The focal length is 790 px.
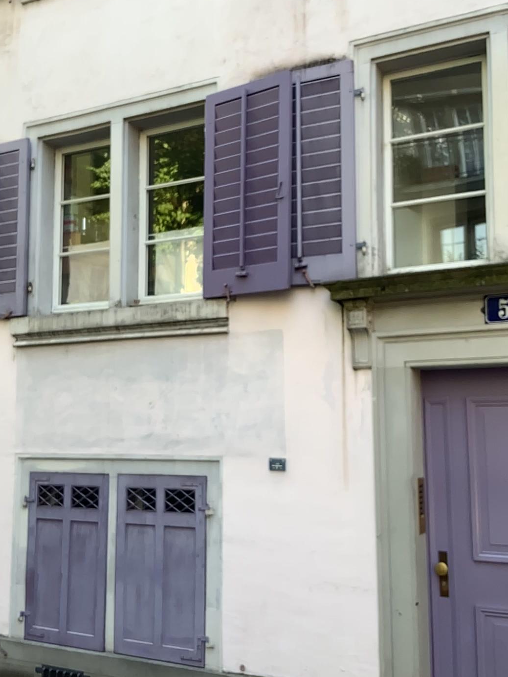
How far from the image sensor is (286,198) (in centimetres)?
482

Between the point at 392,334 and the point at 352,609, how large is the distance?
155 cm

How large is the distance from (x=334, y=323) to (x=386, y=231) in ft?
2.04

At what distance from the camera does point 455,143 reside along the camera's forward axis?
4.61 m

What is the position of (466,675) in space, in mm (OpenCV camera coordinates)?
(1163, 1846, 4333)

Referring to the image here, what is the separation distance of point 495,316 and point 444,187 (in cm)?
86

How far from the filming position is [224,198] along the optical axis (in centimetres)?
494

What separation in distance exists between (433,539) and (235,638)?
135 cm

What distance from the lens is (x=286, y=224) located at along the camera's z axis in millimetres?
4794

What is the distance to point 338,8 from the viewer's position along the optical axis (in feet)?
15.9

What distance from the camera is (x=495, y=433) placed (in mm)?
4395

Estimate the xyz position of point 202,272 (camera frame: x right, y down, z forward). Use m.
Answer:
(-0.33, -0.42, 4.98)

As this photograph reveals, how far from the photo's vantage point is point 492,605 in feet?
14.1

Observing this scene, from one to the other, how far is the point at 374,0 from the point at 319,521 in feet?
10.2

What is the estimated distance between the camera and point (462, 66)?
181 inches

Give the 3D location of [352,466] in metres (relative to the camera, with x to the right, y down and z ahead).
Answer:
(0.56, 0.73, 4.48)

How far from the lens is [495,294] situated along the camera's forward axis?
4289mm

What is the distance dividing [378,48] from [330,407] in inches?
85.0
